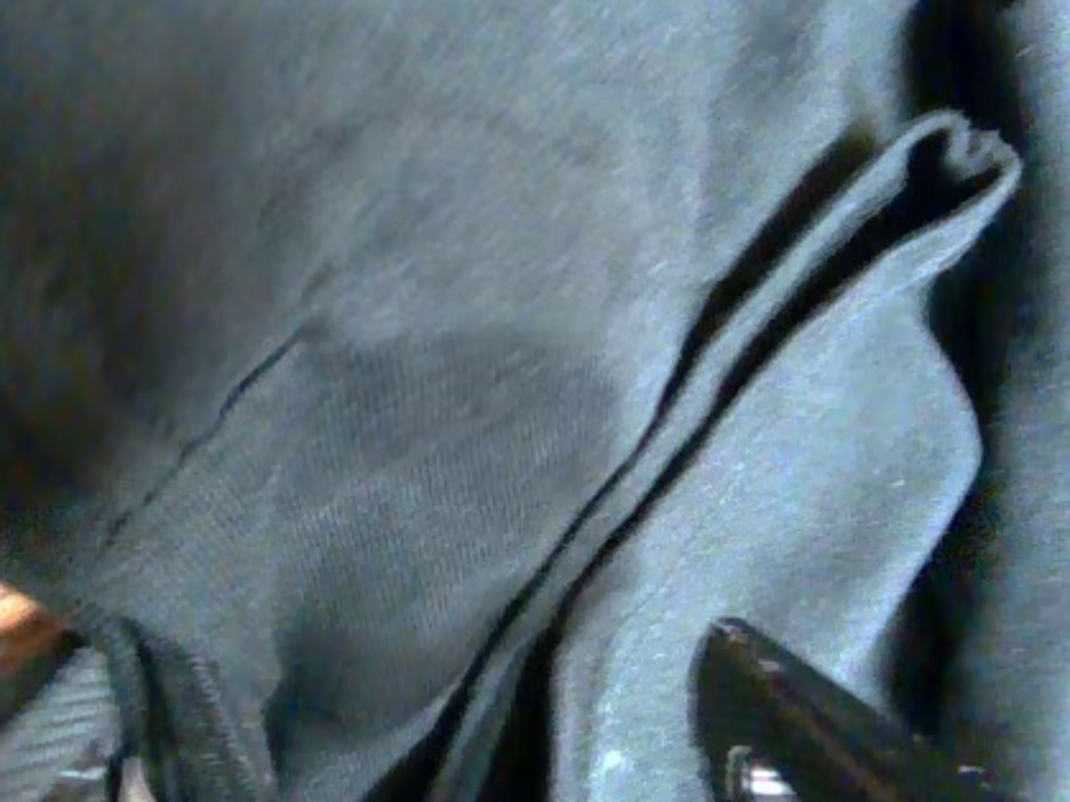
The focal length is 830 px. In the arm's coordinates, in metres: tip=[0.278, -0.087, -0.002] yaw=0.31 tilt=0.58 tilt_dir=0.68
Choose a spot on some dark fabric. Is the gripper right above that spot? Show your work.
Dark fabric: pixel (420, 287)
Where the gripper would land: (414, 645)
Gap right in the image ≈ 0.002 m
Gap up in the image ≈ 0.041 m
Image right, in the arm's axes = (cos(yaw), sin(yaw)) = (cos(0.31), sin(0.31)) = (0.952, 0.305)
Image up, in the arm's axes = (-sin(yaw), cos(yaw)) = (-0.305, 0.952)
Move = gap right · image right + gap up · image up = 0.002 · (0.952, 0.305) + 0.041 · (-0.305, 0.952) = (-0.011, 0.040) m
Target = tip + move = (0.278, -0.087) + (-0.011, 0.040) = (0.267, -0.047) m
Length of the move = √((-0.011)² + 0.040²) = 0.041 m
Lined up (within 0.02 m)? 0.041 ≥ 0.02, so no
